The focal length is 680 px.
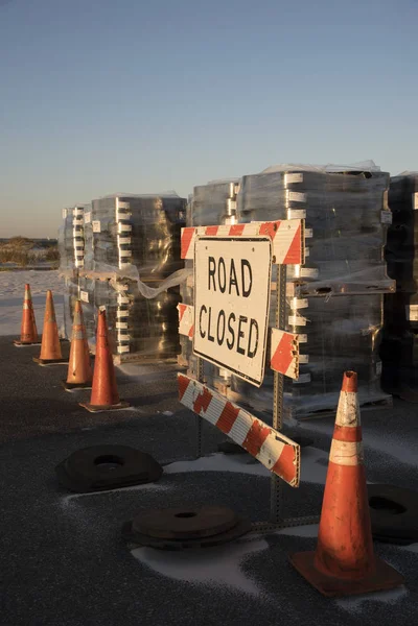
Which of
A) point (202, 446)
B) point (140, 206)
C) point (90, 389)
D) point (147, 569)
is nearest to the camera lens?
point (147, 569)

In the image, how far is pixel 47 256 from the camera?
170 feet

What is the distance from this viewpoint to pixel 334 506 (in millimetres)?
3656

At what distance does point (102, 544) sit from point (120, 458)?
4.80 feet

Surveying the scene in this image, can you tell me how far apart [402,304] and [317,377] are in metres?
1.63

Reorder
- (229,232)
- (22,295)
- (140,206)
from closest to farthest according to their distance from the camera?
(229,232) < (140,206) < (22,295)

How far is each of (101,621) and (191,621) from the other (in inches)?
17.2

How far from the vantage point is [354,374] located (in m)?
3.63

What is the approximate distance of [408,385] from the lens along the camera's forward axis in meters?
8.09

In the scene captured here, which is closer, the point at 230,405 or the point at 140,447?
the point at 230,405

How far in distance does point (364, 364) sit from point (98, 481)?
3546mm

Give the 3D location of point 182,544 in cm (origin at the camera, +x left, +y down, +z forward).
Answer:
(16, 135, 396)

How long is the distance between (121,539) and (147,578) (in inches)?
22.1

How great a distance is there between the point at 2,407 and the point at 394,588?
17.6 feet

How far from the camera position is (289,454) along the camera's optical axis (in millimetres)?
3961

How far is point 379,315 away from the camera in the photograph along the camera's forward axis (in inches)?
297

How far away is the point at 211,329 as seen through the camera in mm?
5090

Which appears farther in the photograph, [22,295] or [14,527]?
[22,295]

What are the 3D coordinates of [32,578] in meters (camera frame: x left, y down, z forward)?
(0.97, 1.46, 3.73)

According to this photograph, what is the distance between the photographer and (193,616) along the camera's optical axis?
3346mm

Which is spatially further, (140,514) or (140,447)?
(140,447)

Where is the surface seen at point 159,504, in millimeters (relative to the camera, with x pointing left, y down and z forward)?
(352, 1361, 4812)

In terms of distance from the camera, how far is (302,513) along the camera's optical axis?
4.68m
